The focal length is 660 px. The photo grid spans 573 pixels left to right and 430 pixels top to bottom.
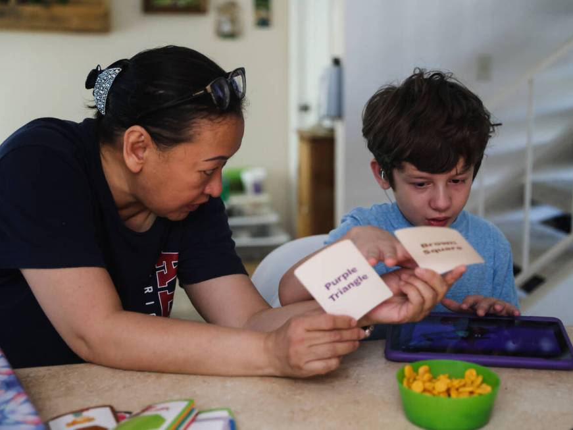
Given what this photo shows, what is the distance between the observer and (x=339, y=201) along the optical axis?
12.6 ft

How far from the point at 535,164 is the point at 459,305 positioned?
2.94 meters

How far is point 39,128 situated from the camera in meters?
1.14

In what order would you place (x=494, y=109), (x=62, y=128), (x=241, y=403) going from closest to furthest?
(x=241, y=403) < (x=62, y=128) < (x=494, y=109)

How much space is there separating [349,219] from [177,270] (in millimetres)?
397

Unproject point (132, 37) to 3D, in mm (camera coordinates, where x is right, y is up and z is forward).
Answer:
(-1133, 1307, 4824)

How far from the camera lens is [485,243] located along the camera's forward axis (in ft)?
4.93

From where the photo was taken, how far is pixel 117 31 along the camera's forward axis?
4800 mm

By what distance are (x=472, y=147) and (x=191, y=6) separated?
153 inches

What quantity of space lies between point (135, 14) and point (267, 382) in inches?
171

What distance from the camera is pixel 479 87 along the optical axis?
371 cm

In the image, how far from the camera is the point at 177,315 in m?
3.61

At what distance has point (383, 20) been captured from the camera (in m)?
3.58

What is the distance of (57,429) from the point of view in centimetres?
80

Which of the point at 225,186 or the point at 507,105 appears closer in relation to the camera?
the point at 507,105

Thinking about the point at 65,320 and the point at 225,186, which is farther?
the point at 225,186

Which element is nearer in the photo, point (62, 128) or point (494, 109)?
point (62, 128)

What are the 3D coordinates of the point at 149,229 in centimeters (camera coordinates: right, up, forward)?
(-27, -3, 128)

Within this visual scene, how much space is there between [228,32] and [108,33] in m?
0.88

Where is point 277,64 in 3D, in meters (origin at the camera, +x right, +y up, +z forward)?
(-0.07, 1.17, 5.11)

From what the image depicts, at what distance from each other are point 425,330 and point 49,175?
683 mm

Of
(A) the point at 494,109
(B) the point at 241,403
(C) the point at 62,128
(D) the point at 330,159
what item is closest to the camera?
(B) the point at 241,403

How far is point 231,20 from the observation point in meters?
4.93
